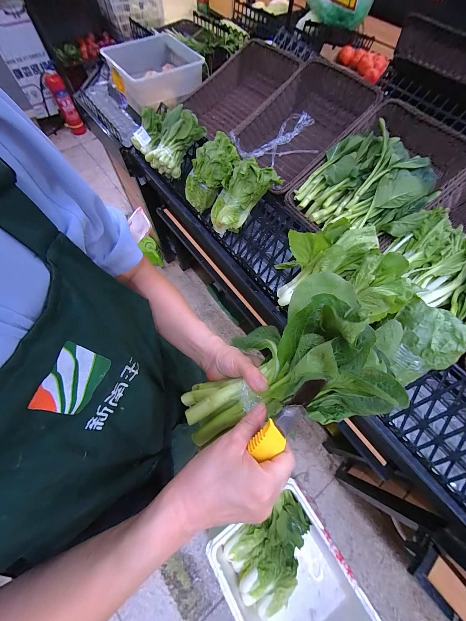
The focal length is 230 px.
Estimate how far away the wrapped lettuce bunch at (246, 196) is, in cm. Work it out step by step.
Edges: (271, 167), (214, 230)
Real size ≈ 23.7 cm
Apparent size = √((271 - 214)² + (230 - 167)²) = 85 px
Distance from the camera = focal length × real size / apparent size = 230 × 23.7 / 85 = 64.1 cm
